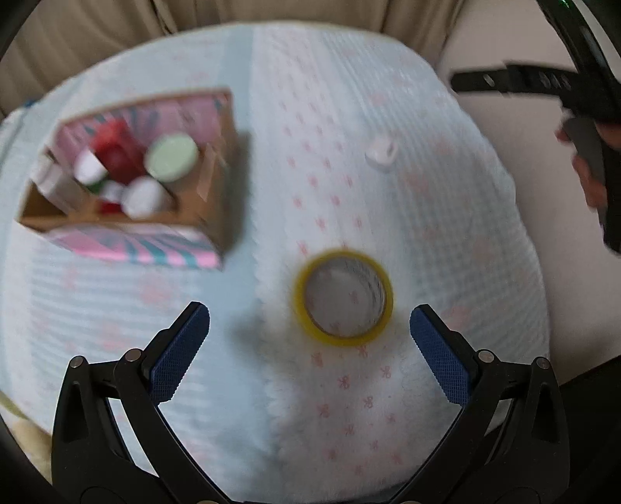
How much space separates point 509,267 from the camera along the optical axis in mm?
296

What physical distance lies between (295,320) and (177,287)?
134mm

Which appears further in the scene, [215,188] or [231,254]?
[231,254]

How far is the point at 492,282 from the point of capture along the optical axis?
283 mm

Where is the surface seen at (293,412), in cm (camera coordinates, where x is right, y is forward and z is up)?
(-1.7, 19.9, -17.3)

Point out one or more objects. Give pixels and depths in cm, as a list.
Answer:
- white earbud case [381,152]: 32.4 cm
- cardboard box [217,186]: 21.4 cm
- bed cover [446,241]: 29.8 cm
- yellow tape roll [343,298]: 25.1 cm

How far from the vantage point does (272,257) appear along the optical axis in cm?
25.8

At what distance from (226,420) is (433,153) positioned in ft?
1.573

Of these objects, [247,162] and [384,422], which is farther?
[247,162]

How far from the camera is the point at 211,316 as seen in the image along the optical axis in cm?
22.6

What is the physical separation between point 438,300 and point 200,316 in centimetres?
27.1

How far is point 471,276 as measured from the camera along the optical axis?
28.2 centimetres

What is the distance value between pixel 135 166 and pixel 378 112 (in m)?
0.395

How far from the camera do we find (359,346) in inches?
9.14

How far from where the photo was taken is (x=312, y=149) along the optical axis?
32.5 cm

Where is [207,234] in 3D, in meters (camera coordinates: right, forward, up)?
(-0.087, 0.189, 0.007)

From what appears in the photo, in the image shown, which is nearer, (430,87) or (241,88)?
(241,88)

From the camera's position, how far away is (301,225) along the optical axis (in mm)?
277
